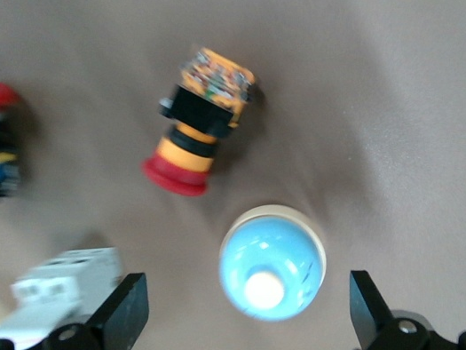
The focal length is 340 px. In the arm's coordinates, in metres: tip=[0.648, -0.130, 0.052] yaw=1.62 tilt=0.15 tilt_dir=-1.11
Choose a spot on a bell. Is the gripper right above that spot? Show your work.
Bell: at (272, 264)
Going straight down, the gripper lands at: (254, 260)
Error right in the picture ≈ 0.010 m
Error up in the picture ≈ -0.001 m
Picture right, in the arm's axes = (cos(yaw), sin(yaw)) = (cos(1.62), sin(1.62)) = (-0.049, 0.999)
Picture up, in the arm's axes = (-sin(yaw), cos(yaw)) = (-0.999, -0.049)
Move = error right * picture right + error up * picture up = 0.010 * (-0.049, 0.999) + (-0.001) * (-0.999, -0.049) = (0.001, 0.010) m
New position = tip + move = (0.648, -0.130) + (0.001, 0.010) = (0.649, -0.120) m
Distance to move = sqrt(0.001^2 + 0.010^2) = 0.010 m
Lined up (within 0.02 m)? 0.010 < 0.02, so yes
